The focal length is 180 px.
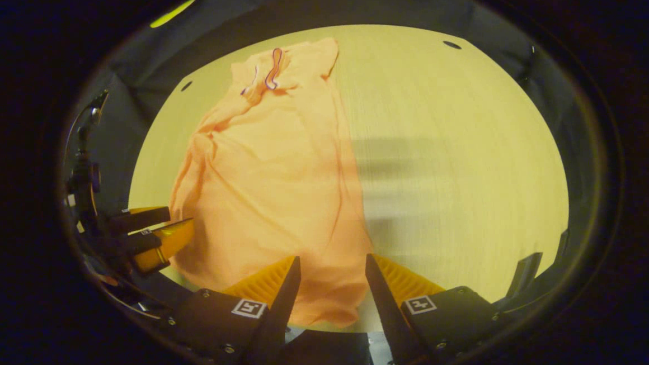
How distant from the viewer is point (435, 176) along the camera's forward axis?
162 mm

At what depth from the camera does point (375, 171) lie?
7.08 inches

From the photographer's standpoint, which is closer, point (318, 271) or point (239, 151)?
point (318, 271)

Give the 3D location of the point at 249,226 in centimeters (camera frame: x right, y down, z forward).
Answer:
(-8.6, 5.7, 18.6)

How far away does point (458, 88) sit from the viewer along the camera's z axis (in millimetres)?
189

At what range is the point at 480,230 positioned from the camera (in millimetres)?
131

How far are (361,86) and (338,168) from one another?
0.507 feet

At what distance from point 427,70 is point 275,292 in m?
0.385

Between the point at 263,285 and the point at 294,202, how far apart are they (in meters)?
0.105

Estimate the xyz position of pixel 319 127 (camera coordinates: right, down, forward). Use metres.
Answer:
(-0.007, -0.075, 0.205)

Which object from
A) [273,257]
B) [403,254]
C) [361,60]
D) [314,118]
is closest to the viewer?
[403,254]

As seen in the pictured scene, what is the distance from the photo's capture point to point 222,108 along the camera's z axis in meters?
0.262

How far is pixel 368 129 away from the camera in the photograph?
19.7 cm

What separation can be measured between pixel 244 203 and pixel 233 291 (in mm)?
131

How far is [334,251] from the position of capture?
160mm

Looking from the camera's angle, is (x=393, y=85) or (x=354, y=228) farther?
(x=393, y=85)

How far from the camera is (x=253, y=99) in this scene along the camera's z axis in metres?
0.240

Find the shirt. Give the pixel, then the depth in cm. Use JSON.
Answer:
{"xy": [273, 174], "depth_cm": 19.8}
